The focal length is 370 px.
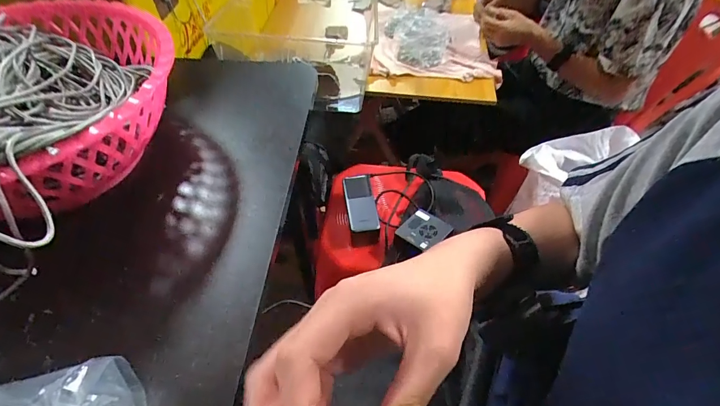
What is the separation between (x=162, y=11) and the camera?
597 millimetres

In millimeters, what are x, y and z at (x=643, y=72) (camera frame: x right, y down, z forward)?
(643, -294, 848)

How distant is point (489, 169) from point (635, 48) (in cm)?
60.1

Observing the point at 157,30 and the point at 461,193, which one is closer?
the point at 157,30

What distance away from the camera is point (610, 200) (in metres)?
0.29

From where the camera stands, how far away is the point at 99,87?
377mm

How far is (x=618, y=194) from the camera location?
0.28 m

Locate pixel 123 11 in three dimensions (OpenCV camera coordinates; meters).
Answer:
(-0.273, -0.221, 0.432)

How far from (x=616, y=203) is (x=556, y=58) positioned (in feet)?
2.66

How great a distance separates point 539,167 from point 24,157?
3.088ft

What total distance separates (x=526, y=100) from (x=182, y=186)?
1115 millimetres

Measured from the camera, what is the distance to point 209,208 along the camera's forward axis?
38.6cm

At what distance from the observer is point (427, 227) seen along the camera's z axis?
2.126ft

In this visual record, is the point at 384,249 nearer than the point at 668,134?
No

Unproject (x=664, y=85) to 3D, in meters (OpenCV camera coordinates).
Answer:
(0.786, -0.301, 0.966)

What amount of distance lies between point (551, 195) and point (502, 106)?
38.2cm

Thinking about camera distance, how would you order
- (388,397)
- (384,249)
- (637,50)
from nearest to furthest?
(388,397) → (384,249) → (637,50)

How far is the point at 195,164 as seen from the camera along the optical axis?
424 millimetres

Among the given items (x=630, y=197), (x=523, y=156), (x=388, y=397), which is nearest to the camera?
(x=388, y=397)

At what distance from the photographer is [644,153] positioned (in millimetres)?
268

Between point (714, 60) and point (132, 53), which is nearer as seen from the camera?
point (132, 53)

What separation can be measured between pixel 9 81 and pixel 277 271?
771 mm

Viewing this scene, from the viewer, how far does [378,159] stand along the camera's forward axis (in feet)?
4.33
